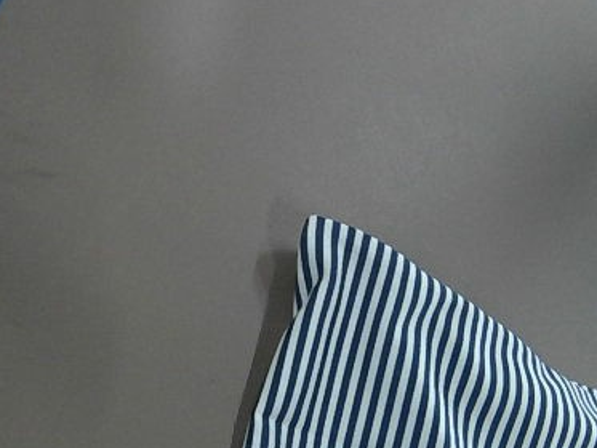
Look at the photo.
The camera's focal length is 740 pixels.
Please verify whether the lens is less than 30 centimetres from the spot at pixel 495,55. No.
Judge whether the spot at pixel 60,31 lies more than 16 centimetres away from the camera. Yes.
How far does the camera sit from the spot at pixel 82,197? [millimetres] Close to 287 millimetres.
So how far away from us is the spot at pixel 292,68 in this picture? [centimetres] Roughly 35.3 centimetres from the viewpoint.
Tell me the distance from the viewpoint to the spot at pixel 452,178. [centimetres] The depth is 36.8 centimetres.
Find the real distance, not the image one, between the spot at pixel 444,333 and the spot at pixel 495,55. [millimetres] Close to 170 millimetres.
